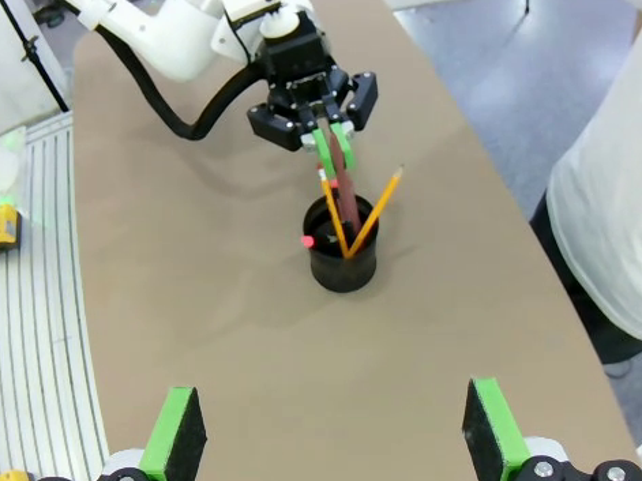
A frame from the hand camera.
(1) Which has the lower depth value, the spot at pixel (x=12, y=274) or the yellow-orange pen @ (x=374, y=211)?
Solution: yellow-orange pen @ (x=374, y=211)
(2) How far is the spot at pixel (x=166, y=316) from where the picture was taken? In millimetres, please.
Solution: 604
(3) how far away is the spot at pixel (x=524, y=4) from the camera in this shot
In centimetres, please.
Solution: 224.7
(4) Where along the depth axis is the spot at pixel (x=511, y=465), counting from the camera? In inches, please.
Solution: 3.7
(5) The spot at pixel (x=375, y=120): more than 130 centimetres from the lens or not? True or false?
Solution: False.
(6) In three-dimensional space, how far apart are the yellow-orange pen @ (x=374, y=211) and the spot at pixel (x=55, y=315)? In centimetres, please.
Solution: 58.6
